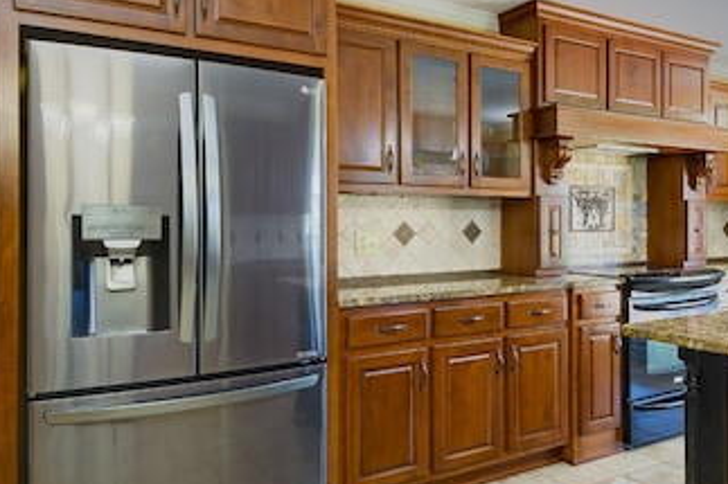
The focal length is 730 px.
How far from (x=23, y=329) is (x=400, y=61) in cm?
190

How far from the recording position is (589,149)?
4336 mm

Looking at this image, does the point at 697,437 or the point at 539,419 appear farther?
the point at 539,419

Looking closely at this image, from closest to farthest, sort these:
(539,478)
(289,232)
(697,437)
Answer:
(697,437) → (289,232) → (539,478)

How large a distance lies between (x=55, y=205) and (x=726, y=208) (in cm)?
453

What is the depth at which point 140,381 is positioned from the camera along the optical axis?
2551mm

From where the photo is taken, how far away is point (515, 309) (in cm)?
340

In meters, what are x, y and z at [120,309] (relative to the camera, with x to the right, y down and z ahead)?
(-0.76, 0.22, 2.53)

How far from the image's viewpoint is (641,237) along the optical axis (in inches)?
182

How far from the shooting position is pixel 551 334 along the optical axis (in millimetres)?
3502

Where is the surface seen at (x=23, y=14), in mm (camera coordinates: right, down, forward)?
(-997, -685, 2462)

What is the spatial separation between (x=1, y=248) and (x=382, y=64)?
173cm

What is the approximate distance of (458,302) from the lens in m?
3.25

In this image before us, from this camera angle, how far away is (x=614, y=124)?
12.4 feet

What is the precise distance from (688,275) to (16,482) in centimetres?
323

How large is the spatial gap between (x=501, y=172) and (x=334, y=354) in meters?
1.40

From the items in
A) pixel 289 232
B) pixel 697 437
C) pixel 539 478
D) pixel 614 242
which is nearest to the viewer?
pixel 697 437

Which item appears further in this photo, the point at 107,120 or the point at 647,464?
the point at 647,464

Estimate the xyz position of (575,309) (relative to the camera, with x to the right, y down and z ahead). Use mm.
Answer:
(1084, 346, 3569)

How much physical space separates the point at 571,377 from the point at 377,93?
5.58 ft

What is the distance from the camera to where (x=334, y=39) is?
2.86 m

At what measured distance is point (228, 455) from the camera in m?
2.68

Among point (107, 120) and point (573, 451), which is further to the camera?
point (573, 451)
